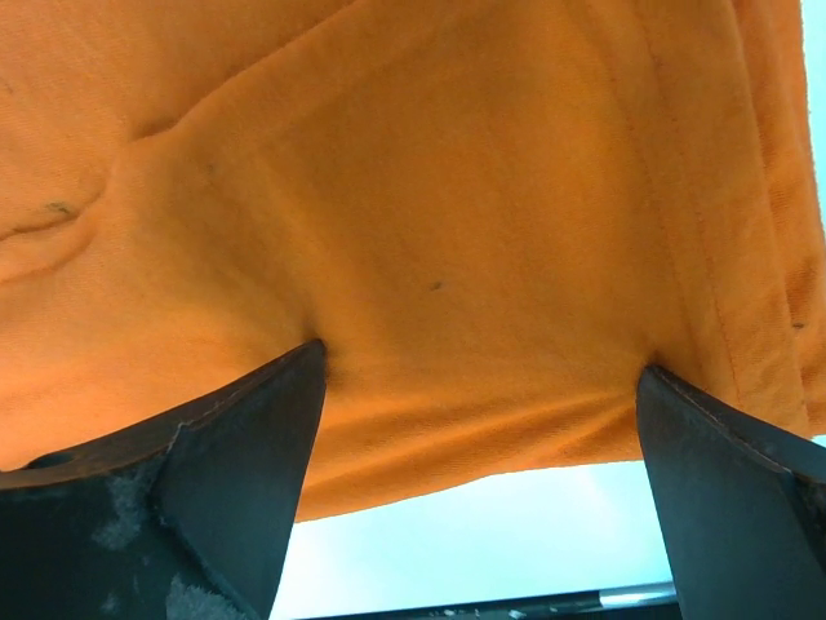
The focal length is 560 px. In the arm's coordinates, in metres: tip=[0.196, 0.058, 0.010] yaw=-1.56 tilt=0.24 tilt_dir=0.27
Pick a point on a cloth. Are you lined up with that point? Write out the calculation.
Cloth: pixel (479, 187)
Going straight down, the gripper lands at: (477, 375)
Gap right in the image ≈ 0.002 m
Gap up in the image ≈ 0.054 m
Image right, in the arm's axes = (cos(yaw), sin(yaw)) = (cos(-1.56), sin(-1.56)) = (0.011, -1.000)
Image up, in the arm's axes = (-sin(yaw), cos(yaw)) = (1.000, 0.011)
Move = gap right * image right + gap up * image up = 0.002 * (0.011, -1.000) + 0.054 * (1.000, 0.011) = (0.054, -0.001) m
Target = tip + move = (0.196, 0.058) + (0.054, -0.001) = (0.250, 0.057) m
Length of the move = sqrt(0.054^2 + (-0.001)^2) = 0.054 m
Lined up (within 0.02 m)? 0.054 >= 0.02, so no
